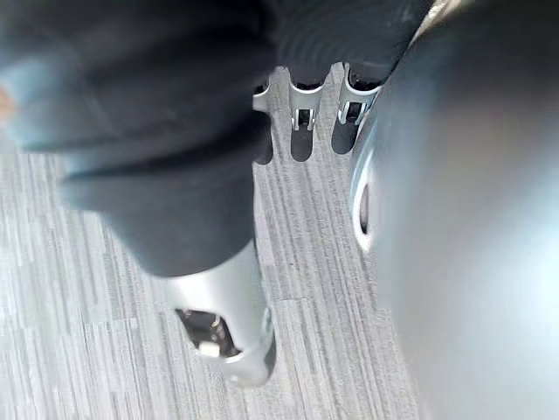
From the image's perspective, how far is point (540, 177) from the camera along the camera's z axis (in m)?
0.061

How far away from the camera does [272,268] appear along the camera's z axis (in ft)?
2.235

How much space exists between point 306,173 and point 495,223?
1.902ft

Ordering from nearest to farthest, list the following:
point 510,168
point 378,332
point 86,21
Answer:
point 86,21
point 510,168
point 378,332

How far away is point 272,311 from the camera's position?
0.682 m

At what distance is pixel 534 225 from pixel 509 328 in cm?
2.8

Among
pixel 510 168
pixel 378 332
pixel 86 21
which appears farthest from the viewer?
pixel 378 332

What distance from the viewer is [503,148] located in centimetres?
6.5

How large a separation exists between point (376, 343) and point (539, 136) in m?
0.606

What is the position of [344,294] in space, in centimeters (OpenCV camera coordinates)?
(16.4, 17.0, 59.8)

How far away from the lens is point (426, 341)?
0.098 meters

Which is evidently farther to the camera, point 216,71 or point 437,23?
point 437,23

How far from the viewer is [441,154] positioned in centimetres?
7.9

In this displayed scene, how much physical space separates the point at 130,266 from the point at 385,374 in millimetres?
850

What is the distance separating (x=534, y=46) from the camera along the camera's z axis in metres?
0.061

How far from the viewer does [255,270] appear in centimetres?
6.1

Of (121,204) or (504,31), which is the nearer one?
(121,204)

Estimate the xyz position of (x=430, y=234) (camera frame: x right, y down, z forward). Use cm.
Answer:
(5.1, 0.5, 8.5)

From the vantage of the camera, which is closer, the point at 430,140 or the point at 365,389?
the point at 430,140

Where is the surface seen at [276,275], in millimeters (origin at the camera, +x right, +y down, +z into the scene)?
(11, 143, 676)

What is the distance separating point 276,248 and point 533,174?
62.1 centimetres

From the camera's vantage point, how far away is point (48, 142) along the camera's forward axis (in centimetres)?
3.8

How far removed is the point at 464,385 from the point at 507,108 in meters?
0.086
